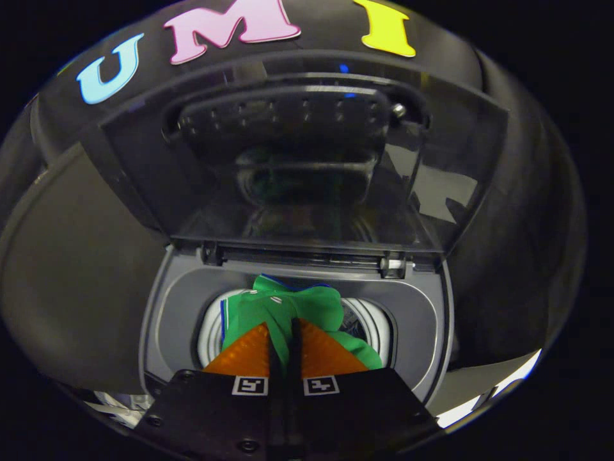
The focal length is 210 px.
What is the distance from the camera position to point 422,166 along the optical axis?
0.15 meters

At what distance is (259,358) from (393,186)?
0.18 metres

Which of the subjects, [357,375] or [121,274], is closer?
[357,375]

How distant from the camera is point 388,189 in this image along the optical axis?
0.18 meters

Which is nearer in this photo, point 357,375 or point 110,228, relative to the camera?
point 357,375

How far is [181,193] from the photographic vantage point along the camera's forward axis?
0.645 feet

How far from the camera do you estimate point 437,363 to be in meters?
0.19

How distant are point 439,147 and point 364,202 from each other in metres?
0.09

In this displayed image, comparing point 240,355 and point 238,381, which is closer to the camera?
point 238,381

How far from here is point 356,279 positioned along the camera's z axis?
0.25 m

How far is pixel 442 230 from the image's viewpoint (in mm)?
205

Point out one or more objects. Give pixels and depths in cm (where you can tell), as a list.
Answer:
- clear lid (308,173)
- washing machine (180,320): 24.8 cm

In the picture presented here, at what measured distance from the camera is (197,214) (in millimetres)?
222

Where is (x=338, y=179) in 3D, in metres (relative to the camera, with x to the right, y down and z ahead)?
(0.027, -0.050, 0.174)

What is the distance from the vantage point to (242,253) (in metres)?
0.27

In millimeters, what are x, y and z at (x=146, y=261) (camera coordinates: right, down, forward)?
(-264, 57, 270)

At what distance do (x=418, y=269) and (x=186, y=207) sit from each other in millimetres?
316

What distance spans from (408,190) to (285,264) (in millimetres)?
178
